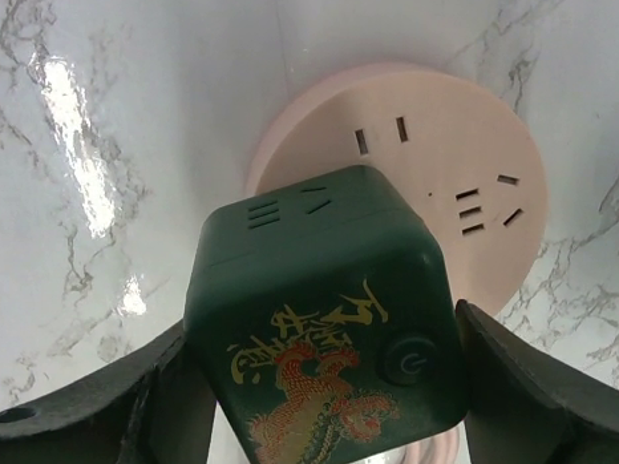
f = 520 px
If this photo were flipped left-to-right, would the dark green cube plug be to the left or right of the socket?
Right
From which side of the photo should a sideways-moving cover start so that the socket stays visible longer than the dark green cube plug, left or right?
Left
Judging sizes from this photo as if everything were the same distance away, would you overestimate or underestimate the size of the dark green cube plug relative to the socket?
Overestimate
